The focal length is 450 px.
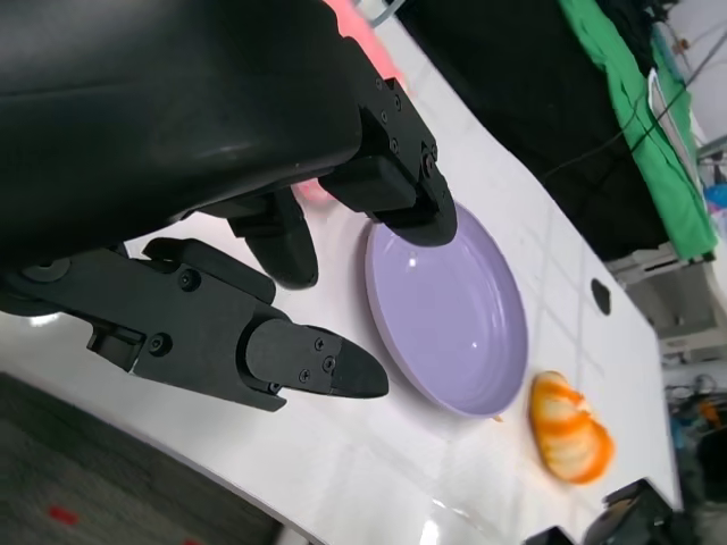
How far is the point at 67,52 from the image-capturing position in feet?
0.172

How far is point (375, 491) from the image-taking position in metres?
0.284

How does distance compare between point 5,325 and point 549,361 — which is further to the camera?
point 549,361

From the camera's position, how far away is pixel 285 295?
0.283m

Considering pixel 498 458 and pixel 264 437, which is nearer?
pixel 264 437

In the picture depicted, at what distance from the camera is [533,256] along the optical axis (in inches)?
22.03

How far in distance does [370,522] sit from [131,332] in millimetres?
241

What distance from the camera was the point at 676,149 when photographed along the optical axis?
951 mm

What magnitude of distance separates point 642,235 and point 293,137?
3.502 ft

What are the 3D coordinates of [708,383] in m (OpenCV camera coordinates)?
(1.788, 0.586, 2.356)

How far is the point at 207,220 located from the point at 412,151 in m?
0.168

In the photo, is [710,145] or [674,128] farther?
[710,145]

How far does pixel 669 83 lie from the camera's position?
1.194m

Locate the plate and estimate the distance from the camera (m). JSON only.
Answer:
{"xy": [449, 311], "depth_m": 0.398}

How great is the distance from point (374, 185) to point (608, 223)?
0.990 metres

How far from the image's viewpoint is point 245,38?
6.9 cm

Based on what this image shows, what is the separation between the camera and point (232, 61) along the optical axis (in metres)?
0.066

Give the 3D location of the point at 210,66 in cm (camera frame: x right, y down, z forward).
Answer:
(-2.3, -2.9, 6.3)
